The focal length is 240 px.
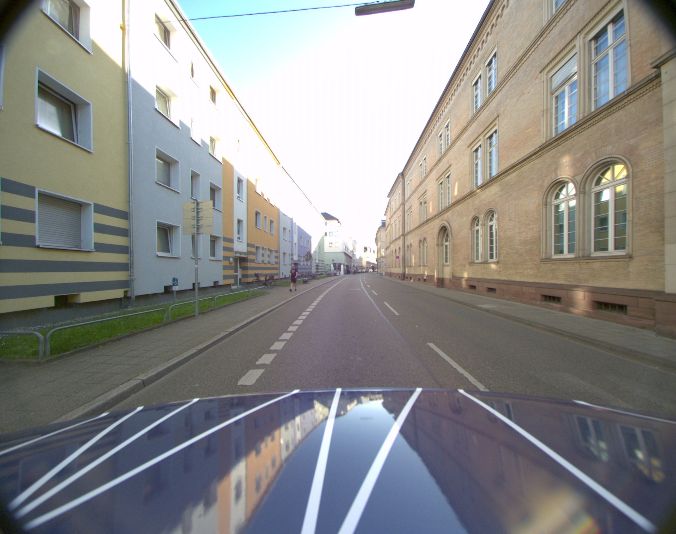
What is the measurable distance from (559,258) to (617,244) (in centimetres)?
172

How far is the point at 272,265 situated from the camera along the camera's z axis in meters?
22.0

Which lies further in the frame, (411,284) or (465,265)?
(411,284)

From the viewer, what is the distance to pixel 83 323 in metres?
6.50

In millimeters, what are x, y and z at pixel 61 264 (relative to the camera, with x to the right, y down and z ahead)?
(-6977, -120, 5955)

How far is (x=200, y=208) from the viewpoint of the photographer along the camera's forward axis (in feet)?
23.2

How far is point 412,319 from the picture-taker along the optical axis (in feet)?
25.9

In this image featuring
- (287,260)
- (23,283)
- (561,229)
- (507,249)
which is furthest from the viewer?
(287,260)

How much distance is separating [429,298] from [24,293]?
1480cm

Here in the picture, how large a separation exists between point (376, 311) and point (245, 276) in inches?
444

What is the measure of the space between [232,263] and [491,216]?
1479 centimetres

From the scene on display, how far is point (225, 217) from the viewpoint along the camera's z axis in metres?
13.8

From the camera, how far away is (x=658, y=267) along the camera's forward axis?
215 inches

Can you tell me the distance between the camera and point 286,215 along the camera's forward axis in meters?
26.7

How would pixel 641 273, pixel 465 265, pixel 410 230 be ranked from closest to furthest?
pixel 641 273, pixel 465 265, pixel 410 230

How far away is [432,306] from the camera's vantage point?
10.8m

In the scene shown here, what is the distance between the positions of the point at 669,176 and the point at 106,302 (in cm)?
1425

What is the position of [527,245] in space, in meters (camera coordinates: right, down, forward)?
(7.52, -0.97, 9.45)

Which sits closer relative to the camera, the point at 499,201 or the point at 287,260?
the point at 499,201

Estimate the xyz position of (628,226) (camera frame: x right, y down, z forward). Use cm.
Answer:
(732, -110, 601)

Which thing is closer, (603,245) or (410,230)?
(603,245)

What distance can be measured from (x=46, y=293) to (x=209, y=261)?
6728mm

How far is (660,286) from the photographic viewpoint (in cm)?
540
